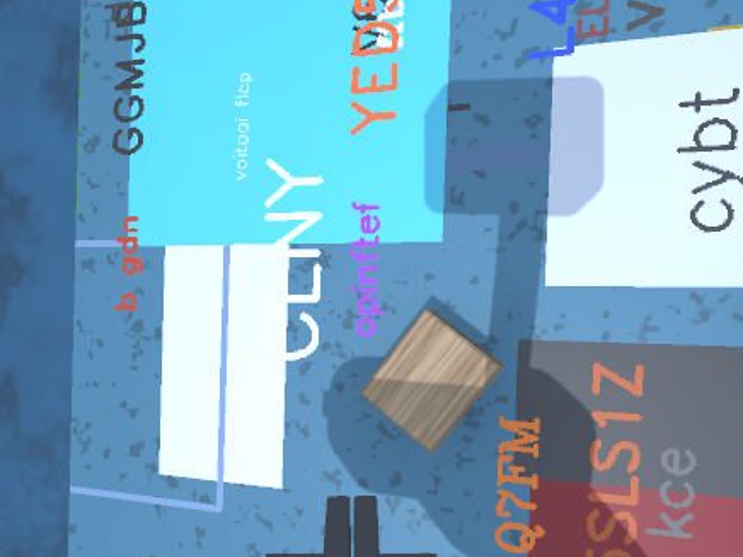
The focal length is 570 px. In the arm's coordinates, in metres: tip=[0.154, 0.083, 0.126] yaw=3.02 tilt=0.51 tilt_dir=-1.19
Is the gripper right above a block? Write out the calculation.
Block: at (431, 378)
Where the gripper would land: (421, 441)
Gap right in the image ≈ 0.009 m
Gap up in the image ≈ 0.028 m
Image right, in the arm's axes = (cos(yaw), sin(yaw)) = (cos(3.02), sin(3.02)) = (-0.993, 0.121)
Image up, in the arm's axes = (-sin(yaw), cos(yaw)) = (-0.121, -0.993)
Move = gap right × image right + gap up × image up = 0.009 × (-0.993, 0.121) + 0.028 × (-0.121, -0.993) = (-0.012, -0.027) m
Target = tip + move = (0.154, 0.083) + (-0.012, -0.027) = (0.142, 0.056) m
Length of the move = √((-0.012)² + (-0.027)²) = 0.030 m
Lined up (within 0.02 m)? 0.030 ≥ 0.02, so no
